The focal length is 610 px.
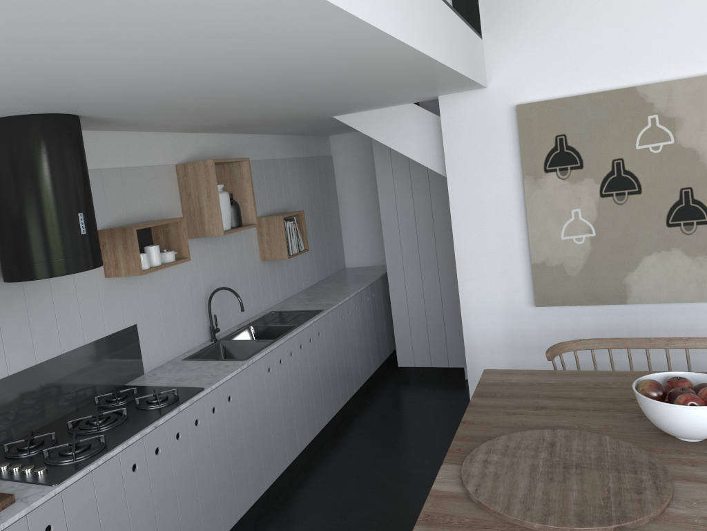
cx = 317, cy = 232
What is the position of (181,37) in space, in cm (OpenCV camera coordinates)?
(-36, -50, 158)

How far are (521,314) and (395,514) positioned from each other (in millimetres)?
1407

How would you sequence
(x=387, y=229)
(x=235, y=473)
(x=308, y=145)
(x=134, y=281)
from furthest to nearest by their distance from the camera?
(x=308, y=145), (x=387, y=229), (x=134, y=281), (x=235, y=473)

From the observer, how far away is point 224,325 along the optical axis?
4314 millimetres

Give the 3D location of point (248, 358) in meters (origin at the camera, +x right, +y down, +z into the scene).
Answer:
(-0.40, 0.73, 3.56)

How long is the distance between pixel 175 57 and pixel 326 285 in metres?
3.98

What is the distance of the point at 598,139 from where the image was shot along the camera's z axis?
3449 mm

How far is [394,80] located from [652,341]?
1.71 m

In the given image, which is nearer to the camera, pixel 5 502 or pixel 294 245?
pixel 5 502

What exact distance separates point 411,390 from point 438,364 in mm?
353

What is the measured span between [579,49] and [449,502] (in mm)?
2722

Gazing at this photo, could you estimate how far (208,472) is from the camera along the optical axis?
306cm

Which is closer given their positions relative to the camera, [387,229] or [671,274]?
[671,274]

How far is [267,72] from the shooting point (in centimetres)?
225

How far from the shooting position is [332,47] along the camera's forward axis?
1.94m

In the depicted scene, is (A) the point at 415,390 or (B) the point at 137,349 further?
(A) the point at 415,390

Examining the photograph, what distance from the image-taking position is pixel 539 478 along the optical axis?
1837mm

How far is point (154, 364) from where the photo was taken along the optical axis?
11.8 feet

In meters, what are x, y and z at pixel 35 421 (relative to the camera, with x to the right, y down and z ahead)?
(-1.31, 0.87, 2.83)

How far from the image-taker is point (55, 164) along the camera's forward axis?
254 cm

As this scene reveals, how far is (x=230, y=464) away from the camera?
3246mm

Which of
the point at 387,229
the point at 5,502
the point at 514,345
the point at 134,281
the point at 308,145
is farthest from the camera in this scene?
the point at 308,145

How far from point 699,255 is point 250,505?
2822 millimetres
